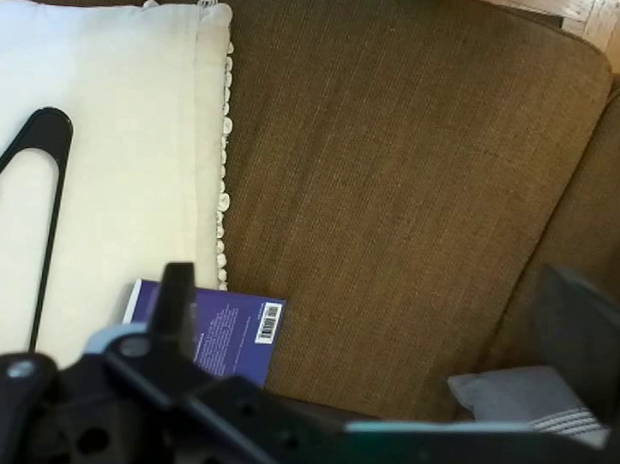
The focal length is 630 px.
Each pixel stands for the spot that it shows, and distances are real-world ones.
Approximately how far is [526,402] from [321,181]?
1.104 ft

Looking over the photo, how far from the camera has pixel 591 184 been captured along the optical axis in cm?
79.7

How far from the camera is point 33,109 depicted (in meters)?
0.599

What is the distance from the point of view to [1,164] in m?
0.585

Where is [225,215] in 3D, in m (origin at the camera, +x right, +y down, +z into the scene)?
(-0.104, -0.021, 0.764)

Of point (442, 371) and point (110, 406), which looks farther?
point (442, 371)

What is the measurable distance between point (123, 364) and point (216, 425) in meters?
0.029

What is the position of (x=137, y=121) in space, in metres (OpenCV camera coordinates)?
(-0.178, -0.114, 0.634)

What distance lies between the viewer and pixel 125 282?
63.5 centimetres

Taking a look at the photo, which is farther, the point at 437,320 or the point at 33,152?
the point at 437,320

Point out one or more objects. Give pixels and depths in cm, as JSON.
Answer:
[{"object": "striped pillow", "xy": [493, 399], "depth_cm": 75.2}]

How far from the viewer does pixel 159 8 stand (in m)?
0.668

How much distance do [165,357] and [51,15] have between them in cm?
63.7

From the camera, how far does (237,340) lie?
725 mm

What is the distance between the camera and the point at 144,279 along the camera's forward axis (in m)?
0.629

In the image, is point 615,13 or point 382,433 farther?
point 615,13

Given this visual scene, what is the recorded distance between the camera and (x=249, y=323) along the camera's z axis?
2.401 feet

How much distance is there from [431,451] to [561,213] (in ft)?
2.507
